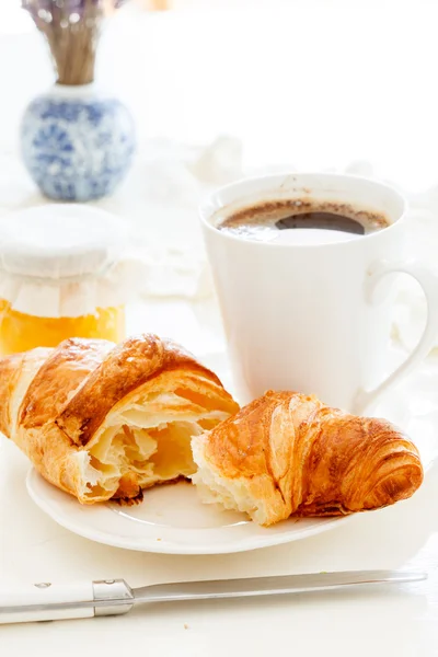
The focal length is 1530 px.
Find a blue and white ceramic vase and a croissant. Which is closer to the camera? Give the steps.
Blue and white ceramic vase: pixel (77, 142), depth: about 101.3 cm
Croissant: pixel (303, 461), depth: about 59.6 cm
Depths: 59.6 < 101.3
Closer: croissant
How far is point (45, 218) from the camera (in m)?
0.731
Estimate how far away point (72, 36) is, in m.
0.999
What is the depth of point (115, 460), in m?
0.616
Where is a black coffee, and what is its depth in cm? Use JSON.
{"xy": [300, 218], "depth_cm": 68.5}
